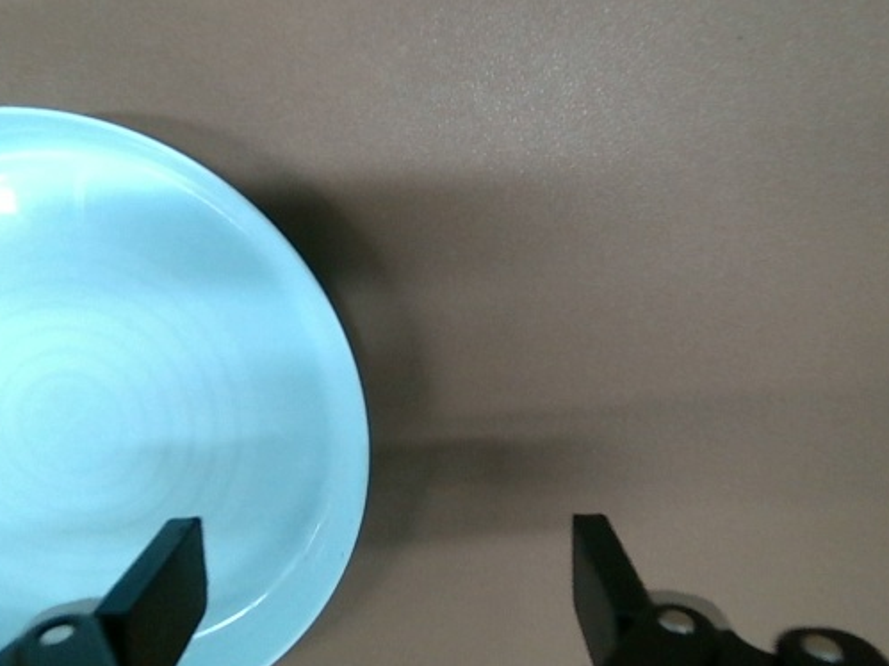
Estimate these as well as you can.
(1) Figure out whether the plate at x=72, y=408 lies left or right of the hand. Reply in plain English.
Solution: For alignment with the plate at x=72, y=408, the direction of travel is left.
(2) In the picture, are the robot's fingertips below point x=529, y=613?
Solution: No.
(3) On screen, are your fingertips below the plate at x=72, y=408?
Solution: Yes.
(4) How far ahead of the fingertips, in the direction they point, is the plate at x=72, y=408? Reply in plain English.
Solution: Counting only the direction the gripper points, the plate at x=72, y=408 is ahead of the jaw tips by 1.8 inches.
